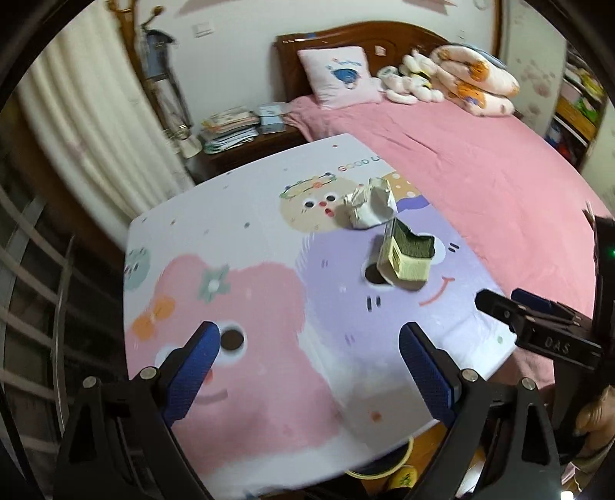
In this image, the depth of the spot at pixel (344, 363) is roughly 0.290 m.
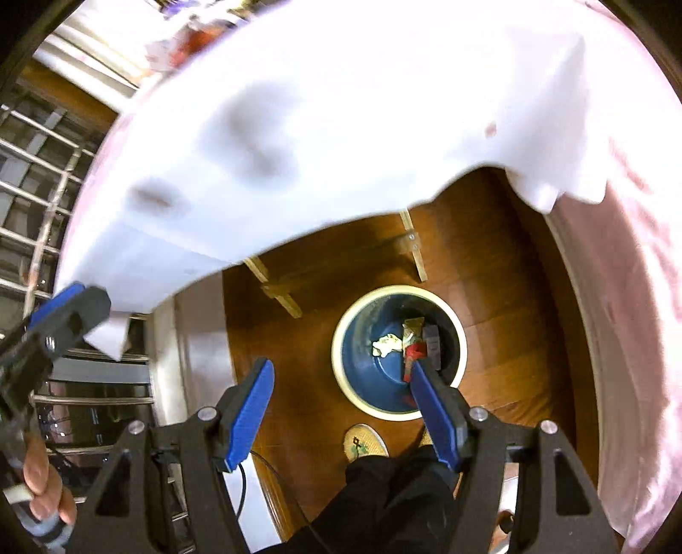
In this image, the depth of the spot at pixel (203, 402) is roughly 0.594 m.
